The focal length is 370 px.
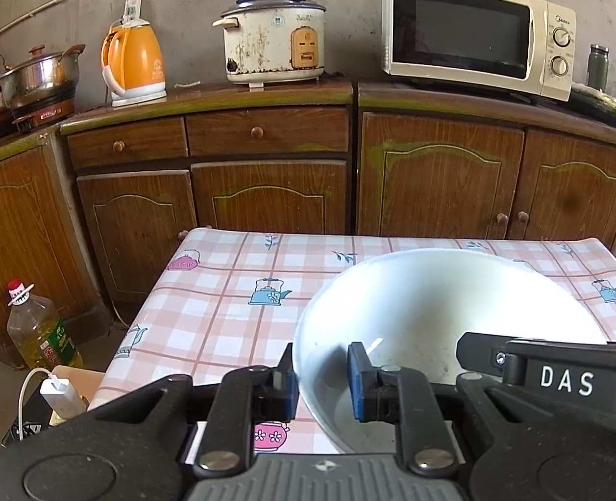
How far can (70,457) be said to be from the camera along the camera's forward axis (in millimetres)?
52

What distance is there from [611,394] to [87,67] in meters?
1.581

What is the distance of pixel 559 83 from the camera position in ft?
2.077

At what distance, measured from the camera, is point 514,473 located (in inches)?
1.88

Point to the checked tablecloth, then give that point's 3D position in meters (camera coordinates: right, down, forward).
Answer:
(227,306), at (-0.113, 0.078, 0.502)

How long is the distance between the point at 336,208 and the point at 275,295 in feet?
1.147

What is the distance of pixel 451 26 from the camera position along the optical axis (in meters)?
0.634

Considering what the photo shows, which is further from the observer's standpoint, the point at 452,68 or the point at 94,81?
the point at 94,81

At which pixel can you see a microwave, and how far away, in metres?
(477,36), 0.633 metres

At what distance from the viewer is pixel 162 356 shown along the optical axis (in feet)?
1.361

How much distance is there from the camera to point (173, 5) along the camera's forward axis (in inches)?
38.73

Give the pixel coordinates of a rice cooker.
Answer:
[274,41]

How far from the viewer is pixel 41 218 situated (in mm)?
796

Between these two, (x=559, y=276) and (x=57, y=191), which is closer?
(x=559, y=276)

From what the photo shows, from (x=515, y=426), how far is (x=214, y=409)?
0.068 meters

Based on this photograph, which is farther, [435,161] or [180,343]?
[435,161]

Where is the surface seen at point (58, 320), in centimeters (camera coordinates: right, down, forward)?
(-69.3, 18.3, 82.7)

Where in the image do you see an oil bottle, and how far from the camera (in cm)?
(41,330), 75.6 cm

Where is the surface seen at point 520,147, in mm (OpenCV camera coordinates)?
(454, -228, 671)

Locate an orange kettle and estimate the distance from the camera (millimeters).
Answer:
(134, 61), 779 millimeters

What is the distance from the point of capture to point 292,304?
503 millimetres

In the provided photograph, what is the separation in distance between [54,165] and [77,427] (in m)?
0.982
